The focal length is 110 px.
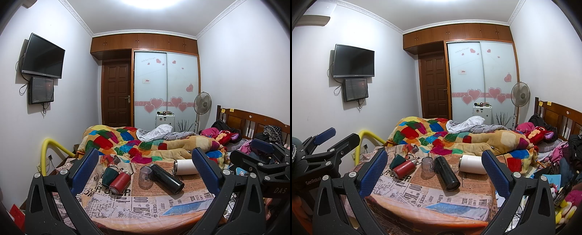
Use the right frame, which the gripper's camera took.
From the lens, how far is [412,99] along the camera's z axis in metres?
2.906

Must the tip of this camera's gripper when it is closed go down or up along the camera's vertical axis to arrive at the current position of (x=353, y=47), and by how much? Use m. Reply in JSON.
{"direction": "up", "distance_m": 1.006}

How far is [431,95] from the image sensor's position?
10.218ft

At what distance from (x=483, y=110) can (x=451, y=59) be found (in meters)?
1.238

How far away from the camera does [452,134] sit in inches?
42.53

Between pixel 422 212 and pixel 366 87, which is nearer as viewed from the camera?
pixel 422 212

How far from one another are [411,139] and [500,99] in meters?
1.968

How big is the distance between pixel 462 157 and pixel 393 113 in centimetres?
192.9

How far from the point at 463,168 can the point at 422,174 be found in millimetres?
196

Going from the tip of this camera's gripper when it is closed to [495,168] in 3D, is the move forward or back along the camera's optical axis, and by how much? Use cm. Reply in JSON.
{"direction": "back", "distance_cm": 4.8}

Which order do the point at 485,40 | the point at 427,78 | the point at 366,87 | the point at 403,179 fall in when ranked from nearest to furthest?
1. the point at 403,179
2. the point at 366,87
3. the point at 485,40
4. the point at 427,78

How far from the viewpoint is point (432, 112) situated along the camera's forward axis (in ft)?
10.639

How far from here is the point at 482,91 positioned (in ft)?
6.840

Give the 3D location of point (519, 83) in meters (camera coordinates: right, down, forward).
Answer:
(1.400, -0.585, 1.372)

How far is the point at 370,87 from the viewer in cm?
151.7

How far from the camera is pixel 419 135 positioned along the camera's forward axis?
1.061m

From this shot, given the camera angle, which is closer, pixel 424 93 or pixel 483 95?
pixel 483 95

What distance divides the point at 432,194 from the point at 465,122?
1.002m

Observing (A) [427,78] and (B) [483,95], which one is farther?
(A) [427,78]

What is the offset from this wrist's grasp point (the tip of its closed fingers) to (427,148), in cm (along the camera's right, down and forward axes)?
(-5.3, 21.1, 80.9)

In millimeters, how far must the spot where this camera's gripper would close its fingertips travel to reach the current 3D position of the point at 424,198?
371

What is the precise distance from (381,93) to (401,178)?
1667 mm

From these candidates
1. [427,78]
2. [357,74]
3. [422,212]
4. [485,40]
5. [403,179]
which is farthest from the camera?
[427,78]

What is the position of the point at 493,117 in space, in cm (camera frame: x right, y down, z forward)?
(125.0, -5.3, 211.3)

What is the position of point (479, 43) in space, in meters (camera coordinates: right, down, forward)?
(0.971, -1.593, 1.806)

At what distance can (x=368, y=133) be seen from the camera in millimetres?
1428

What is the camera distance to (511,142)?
2.190ft
